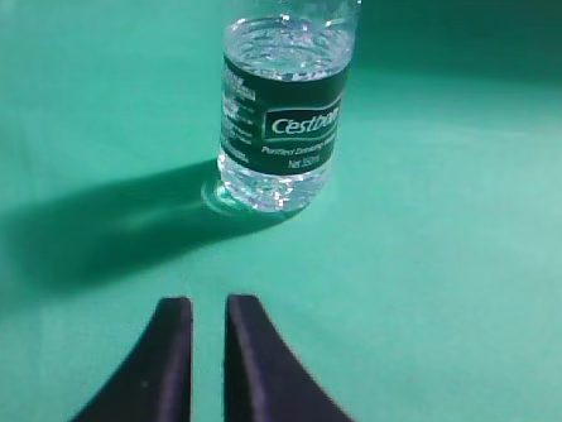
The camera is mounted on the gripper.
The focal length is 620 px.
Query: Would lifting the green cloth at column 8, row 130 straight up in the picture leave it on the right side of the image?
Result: no
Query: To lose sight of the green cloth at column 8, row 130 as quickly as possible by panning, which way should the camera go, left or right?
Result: right
